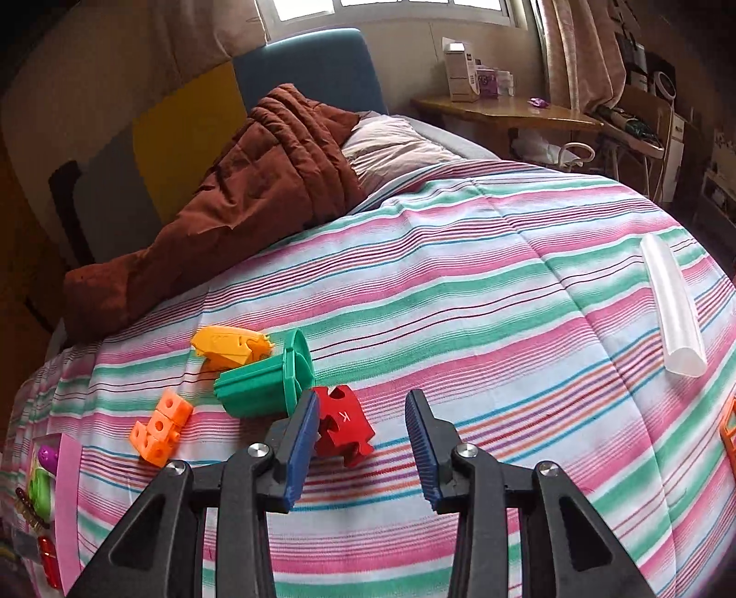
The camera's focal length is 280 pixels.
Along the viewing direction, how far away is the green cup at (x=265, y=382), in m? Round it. 0.15
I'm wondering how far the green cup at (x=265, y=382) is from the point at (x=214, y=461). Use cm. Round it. 8
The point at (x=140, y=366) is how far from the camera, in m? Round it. 0.23
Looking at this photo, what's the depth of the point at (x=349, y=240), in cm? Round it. 27
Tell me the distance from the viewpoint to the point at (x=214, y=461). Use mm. 157
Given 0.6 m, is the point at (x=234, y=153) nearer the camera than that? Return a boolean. true
